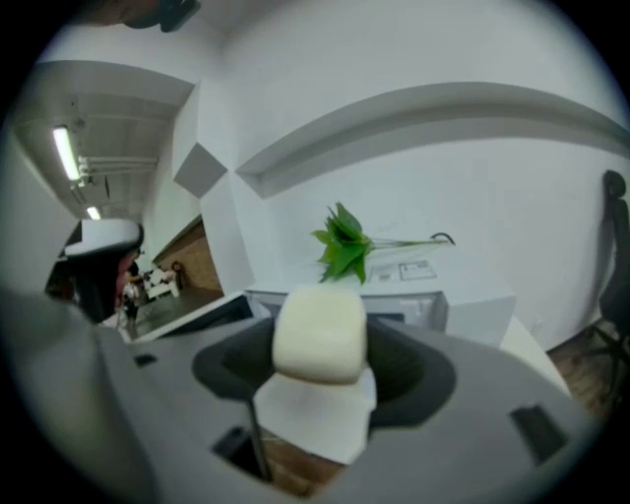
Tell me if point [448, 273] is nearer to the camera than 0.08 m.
no
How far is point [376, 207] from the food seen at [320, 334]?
around 0.563 m
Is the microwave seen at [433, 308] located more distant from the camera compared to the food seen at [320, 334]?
yes
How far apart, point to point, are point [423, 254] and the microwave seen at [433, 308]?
around 0.133 m
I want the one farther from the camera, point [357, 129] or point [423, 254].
point [357, 129]
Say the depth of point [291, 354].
around 0.074 m
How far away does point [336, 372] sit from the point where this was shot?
around 0.068 m
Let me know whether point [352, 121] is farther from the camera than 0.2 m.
yes
